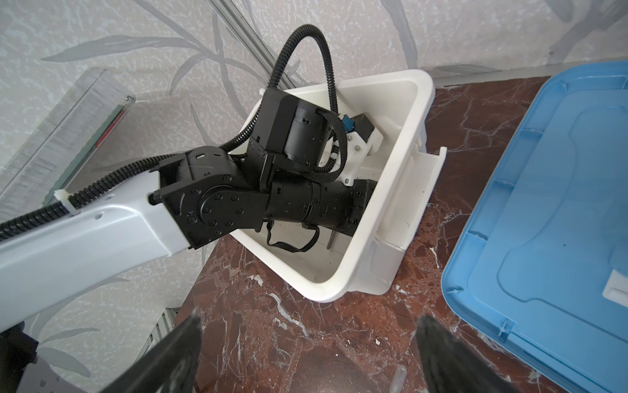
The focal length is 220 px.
- If the blue lid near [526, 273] were pushed a little toward the right edge of the frame, would it get farther from the centre?
- yes
- Turning the photo 90 degrees so its right edge becomes the bottom, would the blue lid be below or above the gripper?
- below
